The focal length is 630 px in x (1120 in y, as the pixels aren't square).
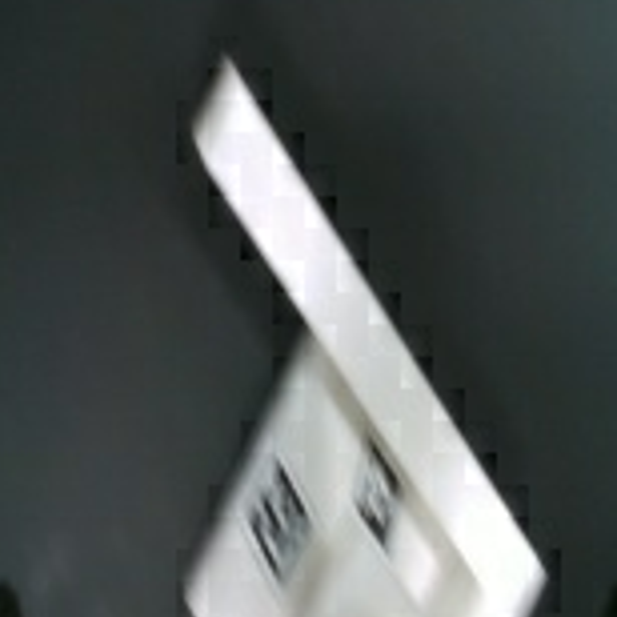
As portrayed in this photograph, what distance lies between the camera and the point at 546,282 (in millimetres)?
285

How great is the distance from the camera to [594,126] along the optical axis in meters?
0.279

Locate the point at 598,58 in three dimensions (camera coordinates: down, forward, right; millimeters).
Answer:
(-60, 275, 123)

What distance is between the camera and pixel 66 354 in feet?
0.820

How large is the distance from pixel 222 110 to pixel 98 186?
0.056 metres

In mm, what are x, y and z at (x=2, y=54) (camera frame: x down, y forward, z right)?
(-53, 230, -113)

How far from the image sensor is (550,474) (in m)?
0.299

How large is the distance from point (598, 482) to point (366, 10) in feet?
0.551

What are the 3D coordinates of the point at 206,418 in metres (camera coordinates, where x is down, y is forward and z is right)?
(0.026, 0.265, -0.043)

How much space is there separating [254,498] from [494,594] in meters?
0.103

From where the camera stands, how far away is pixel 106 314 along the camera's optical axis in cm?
25.1

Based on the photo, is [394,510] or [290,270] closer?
[290,270]

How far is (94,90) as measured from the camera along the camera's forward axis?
9.39 inches

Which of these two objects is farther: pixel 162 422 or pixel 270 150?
pixel 162 422

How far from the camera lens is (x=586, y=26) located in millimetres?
272

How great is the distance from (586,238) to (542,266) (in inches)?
0.82

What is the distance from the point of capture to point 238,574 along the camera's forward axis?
0.267 m

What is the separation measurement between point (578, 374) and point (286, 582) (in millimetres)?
144

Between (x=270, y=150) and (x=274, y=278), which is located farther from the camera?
(x=274, y=278)

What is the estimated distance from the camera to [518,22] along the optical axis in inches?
10.48
